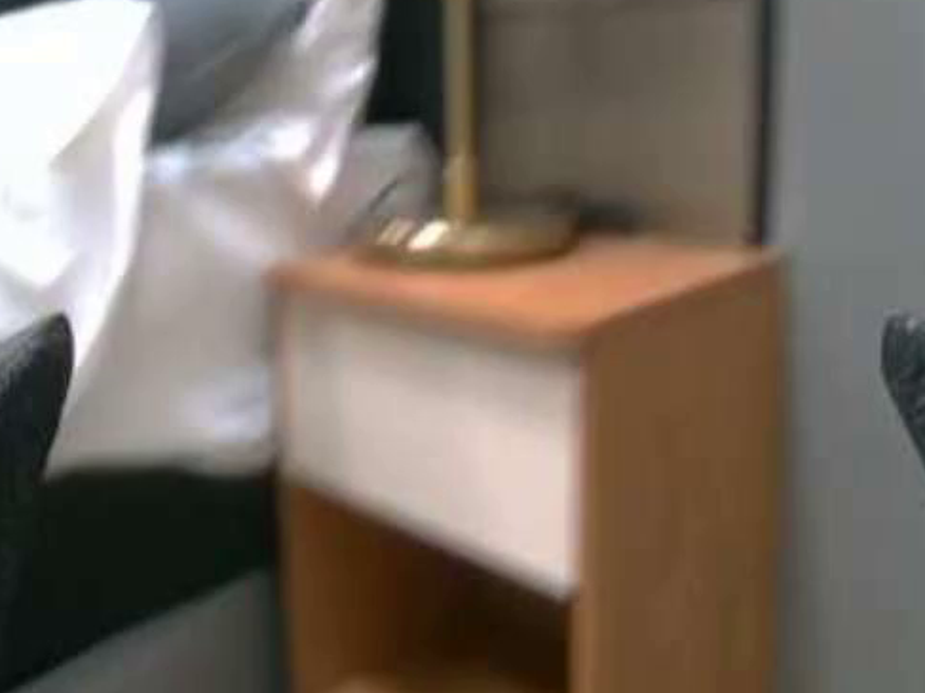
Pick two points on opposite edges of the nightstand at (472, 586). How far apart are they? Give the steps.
Real span ≈ 48.9 cm
Opposite edges: (285, 590), (772, 581)
Span in pixels = √((772 - 285)² + (590 - 581)²) = 487 px
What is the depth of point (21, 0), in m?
0.81
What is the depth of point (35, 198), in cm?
70.9
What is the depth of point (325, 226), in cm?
96.4
